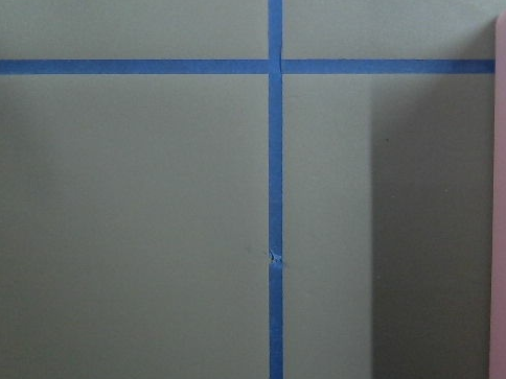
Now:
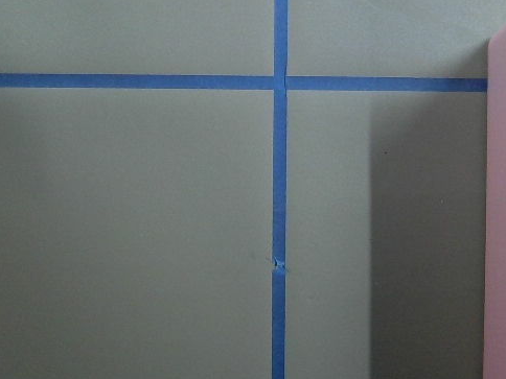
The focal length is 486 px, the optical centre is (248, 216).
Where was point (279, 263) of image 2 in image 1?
[276, 257]
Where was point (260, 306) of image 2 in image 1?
[257, 301]
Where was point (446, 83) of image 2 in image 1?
[451, 64]
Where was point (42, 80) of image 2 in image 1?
[23, 67]
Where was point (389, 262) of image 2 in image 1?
[391, 254]
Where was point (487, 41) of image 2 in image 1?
[495, 19]
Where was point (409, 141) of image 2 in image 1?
[411, 127]
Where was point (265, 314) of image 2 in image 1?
[261, 310]
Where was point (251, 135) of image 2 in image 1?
[245, 122]
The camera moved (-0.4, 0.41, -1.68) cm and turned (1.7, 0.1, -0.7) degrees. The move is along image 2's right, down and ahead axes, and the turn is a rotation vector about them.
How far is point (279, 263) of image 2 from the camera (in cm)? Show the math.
Match in image 1: (276, 257)
Lens distortion: small
With the camera's turn undone = (276, 257) rotated by (-1.7, -0.1, 0.7) degrees = (275, 272)
Parallax in y = 272 - 263 = 9 px, too small to triangulate
Depth by eye ~ 36.1 cm
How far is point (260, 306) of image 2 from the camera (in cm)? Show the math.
Match in image 1: (257, 301)
Lens distortion: small
With the camera's turn undone = (257, 301) rotated by (-1.7, -0.1, 0.7) degrees = (255, 316)
Parallax in y = 316 - 306 = 10 px
Pixels from centre = 316 - 216 = 100 px
Depth = (focal length * move down - pixels from centre * move ahead) / parallax = (486 * 0.41 - 100 * (-1.68)) / 10 = (199.26 - (-168)) / 10 = 367.26 / 10 = 36.7 cm
